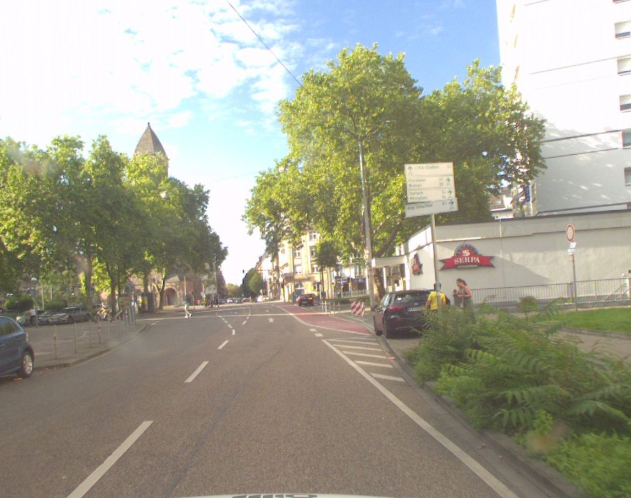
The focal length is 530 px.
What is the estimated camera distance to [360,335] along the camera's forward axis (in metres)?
18.5

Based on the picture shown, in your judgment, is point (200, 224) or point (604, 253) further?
point (200, 224)

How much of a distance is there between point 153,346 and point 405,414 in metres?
12.5

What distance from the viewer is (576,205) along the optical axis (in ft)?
144

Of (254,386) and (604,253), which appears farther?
(604,253)

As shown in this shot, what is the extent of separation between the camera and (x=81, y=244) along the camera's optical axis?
51628 mm

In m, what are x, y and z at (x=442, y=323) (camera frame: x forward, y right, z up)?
(8.85, 2.01, -1.22)

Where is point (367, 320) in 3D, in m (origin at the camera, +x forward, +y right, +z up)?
(26.40, 2.40, -3.52)

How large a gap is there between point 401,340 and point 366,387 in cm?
681

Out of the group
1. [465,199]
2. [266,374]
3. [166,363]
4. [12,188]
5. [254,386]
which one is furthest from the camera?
[12,188]

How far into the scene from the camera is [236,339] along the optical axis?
59.8 ft

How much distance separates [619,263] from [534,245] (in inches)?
161

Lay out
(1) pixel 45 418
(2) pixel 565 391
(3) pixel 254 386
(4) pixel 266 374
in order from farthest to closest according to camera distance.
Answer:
(4) pixel 266 374 > (3) pixel 254 386 > (1) pixel 45 418 > (2) pixel 565 391

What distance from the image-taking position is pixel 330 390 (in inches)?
323

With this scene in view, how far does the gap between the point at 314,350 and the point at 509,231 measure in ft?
55.4

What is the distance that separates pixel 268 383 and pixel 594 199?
41.5 metres

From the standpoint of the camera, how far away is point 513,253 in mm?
27697

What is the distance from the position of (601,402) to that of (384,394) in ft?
12.5

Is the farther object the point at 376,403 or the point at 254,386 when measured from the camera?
the point at 254,386

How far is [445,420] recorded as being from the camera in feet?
20.6

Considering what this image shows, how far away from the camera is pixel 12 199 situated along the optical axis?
134 feet

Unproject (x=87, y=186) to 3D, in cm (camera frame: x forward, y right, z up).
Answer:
(4723, -2095, 561)

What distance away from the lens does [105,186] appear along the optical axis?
4877cm
